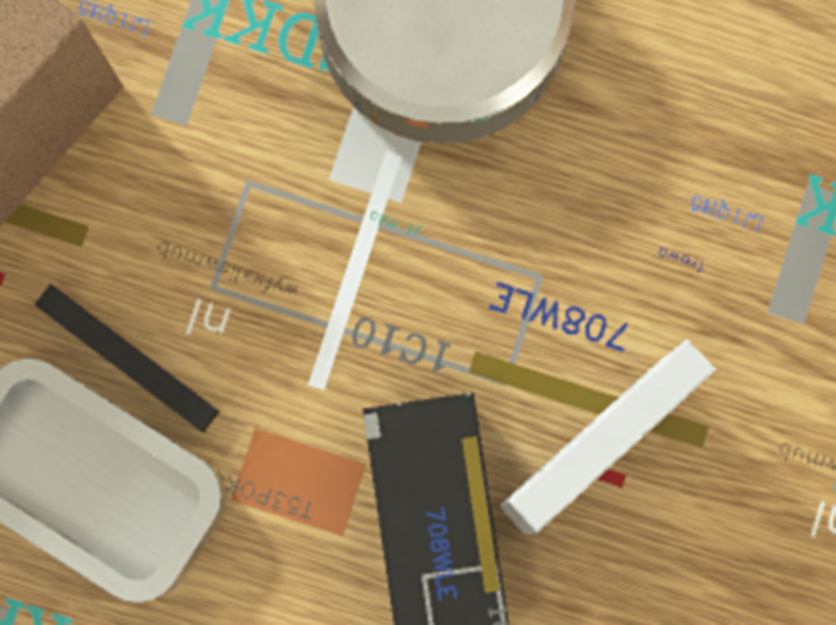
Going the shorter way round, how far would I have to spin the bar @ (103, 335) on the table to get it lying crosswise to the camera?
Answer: 37°.
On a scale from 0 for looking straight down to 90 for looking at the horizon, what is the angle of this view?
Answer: 9°.
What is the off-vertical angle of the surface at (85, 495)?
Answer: 90°.
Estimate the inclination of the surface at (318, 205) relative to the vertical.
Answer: 90°.
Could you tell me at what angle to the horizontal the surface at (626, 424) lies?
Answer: 0°.
